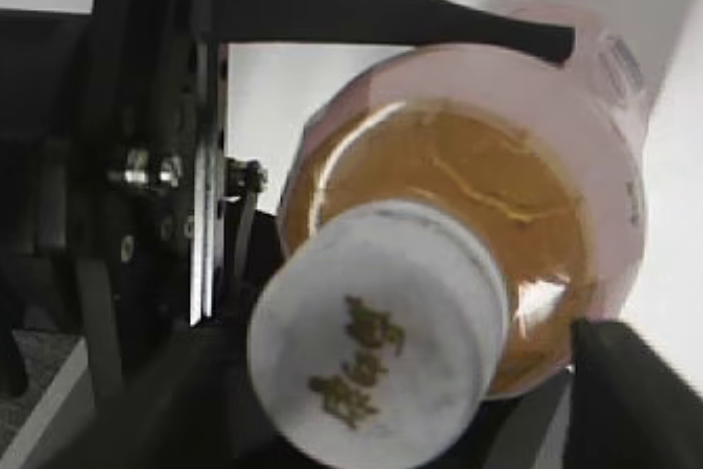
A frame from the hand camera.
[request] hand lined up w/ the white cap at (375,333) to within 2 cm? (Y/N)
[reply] Y.
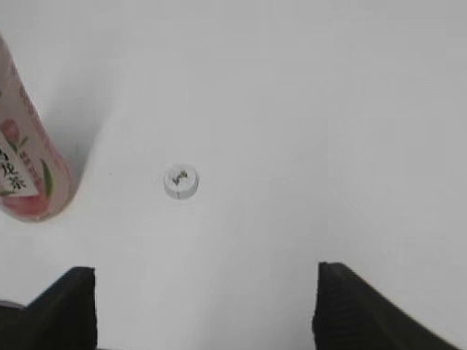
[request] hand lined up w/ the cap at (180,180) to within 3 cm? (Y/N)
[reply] N.
